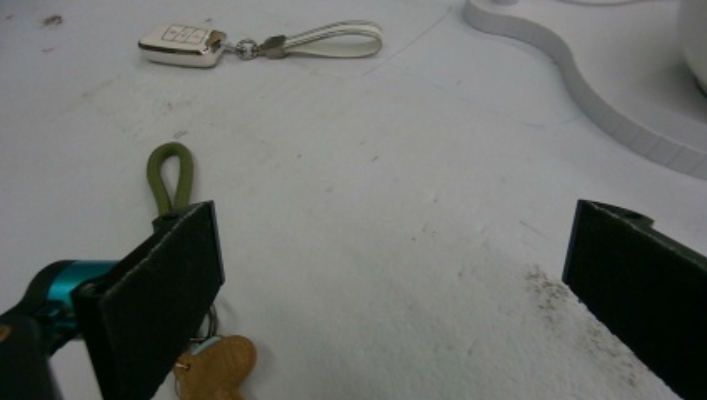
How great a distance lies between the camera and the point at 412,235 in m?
0.177

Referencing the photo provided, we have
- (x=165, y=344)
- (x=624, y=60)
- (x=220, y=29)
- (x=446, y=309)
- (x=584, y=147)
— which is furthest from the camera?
(x=220, y=29)

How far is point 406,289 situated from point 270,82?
0.576ft

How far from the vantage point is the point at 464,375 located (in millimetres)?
139

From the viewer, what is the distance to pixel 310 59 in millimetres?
270

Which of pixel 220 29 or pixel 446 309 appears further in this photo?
pixel 220 29

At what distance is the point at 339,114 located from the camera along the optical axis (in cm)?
23.2

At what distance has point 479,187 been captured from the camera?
0.628ft

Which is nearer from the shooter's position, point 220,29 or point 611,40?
point 611,40

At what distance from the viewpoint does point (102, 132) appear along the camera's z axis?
0.778 ft

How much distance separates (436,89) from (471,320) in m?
0.153

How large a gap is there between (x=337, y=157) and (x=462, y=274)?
0.095m

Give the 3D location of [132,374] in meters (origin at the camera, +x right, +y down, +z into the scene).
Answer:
(-0.037, 0.030, 0.061)

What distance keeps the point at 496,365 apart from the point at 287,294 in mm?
91

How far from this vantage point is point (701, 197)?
0.179 metres

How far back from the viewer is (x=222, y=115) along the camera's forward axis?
0.784 feet

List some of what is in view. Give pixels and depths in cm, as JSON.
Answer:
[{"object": "charm", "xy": [219, 369], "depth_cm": 13.9}]

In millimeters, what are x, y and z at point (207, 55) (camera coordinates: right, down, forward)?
(-106, -105, 263)
